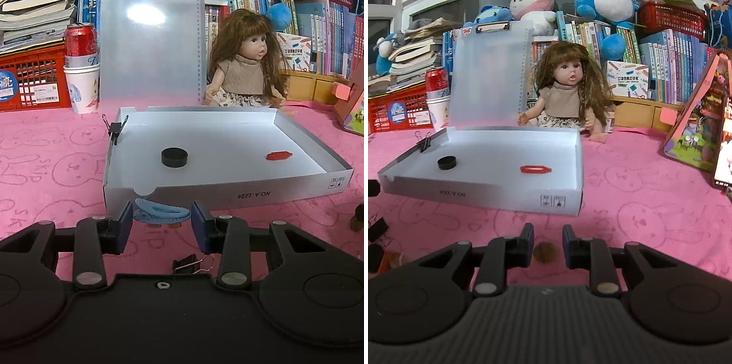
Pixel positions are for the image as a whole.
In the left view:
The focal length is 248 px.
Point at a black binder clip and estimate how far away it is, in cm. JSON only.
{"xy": [115, 130], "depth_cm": 33.0}
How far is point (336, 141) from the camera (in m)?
0.407
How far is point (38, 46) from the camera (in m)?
0.450
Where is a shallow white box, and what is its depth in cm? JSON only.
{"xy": [230, 195], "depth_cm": 23.4}
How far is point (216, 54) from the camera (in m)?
0.492
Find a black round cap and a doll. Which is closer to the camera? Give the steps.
Black round cap: at (174, 157), depth ≈ 31.2 cm
Doll: at (244, 68), depth ≈ 48.9 cm
Comparison: 31.2 < 48.9
Closer to the camera: black round cap
